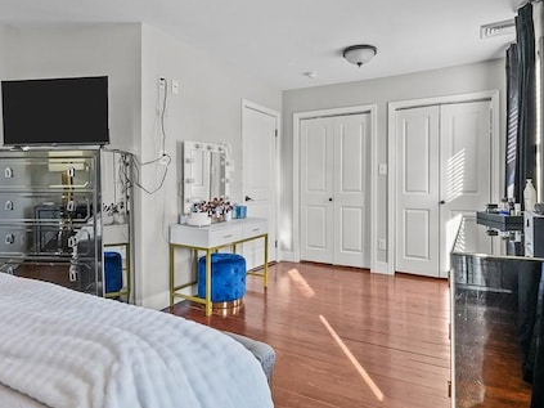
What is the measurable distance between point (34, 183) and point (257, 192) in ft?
8.20

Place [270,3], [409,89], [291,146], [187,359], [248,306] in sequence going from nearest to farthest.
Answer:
[187,359] < [270,3] < [248,306] < [409,89] < [291,146]

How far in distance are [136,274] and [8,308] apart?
1956mm

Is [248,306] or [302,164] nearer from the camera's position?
[248,306]

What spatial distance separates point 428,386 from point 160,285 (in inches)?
86.1

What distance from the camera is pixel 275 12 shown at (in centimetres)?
279

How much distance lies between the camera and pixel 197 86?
3.63m

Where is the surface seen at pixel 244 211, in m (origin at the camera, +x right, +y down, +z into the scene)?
(-0.29, 0.08, 4.06)

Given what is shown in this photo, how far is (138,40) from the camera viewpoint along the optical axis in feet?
9.74

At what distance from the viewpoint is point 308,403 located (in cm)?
192

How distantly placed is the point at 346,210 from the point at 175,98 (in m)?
2.58

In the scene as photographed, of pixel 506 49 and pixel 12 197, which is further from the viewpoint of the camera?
pixel 506 49

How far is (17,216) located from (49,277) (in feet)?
1.68

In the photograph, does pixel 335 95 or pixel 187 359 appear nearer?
pixel 187 359

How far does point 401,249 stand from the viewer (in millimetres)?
4537

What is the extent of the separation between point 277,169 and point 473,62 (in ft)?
8.49

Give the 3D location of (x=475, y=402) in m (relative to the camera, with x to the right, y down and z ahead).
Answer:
(0.73, 0.71, 1.41)

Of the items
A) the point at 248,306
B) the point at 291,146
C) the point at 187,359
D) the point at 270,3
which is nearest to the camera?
the point at 187,359

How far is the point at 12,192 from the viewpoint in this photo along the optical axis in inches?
111

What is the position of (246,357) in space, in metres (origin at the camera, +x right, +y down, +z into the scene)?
(-0.07, 0.41, 1.04)

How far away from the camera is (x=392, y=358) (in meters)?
2.41

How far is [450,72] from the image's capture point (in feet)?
13.5

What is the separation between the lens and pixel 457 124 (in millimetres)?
4154
